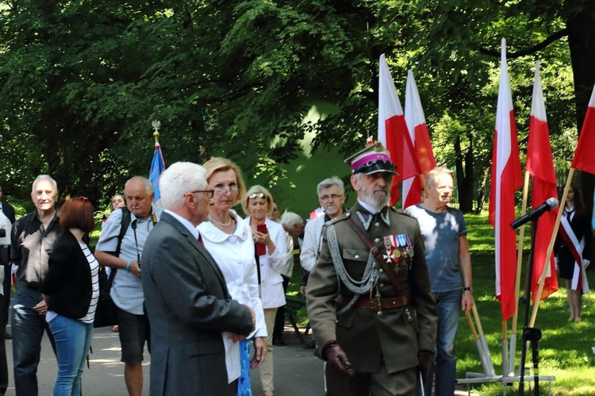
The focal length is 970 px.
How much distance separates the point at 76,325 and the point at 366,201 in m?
2.55

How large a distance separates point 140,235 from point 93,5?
17.6 meters

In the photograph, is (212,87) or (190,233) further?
(212,87)

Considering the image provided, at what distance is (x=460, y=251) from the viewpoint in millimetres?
7941

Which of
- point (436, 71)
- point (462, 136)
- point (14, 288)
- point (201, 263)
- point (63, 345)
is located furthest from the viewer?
point (462, 136)

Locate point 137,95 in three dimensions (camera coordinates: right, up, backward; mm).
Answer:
(-3330, 2132, -20250)

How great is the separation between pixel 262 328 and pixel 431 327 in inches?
39.7

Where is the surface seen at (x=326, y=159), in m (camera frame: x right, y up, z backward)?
(0.64, 0.86, -21.55)

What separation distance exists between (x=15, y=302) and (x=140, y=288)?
984 mm

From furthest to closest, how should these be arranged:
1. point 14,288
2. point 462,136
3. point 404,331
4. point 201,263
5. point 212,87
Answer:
1. point 462,136
2. point 212,87
3. point 14,288
4. point 404,331
5. point 201,263

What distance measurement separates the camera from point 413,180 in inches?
350

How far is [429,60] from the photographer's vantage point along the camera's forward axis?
15.6 metres

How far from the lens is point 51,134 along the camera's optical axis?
1004 inches

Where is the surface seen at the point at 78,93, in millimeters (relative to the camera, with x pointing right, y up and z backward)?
(-4968, 2380, -22094)

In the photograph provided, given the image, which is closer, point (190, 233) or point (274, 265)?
point (190, 233)

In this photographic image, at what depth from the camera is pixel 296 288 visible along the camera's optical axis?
18500 millimetres

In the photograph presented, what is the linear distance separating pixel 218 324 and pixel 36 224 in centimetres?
362

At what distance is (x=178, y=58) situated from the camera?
19.9 m

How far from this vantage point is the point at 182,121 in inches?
765

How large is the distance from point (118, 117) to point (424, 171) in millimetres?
11859

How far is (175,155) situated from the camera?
63.6ft

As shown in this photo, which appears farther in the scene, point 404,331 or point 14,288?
point 14,288

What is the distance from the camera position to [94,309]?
716 cm
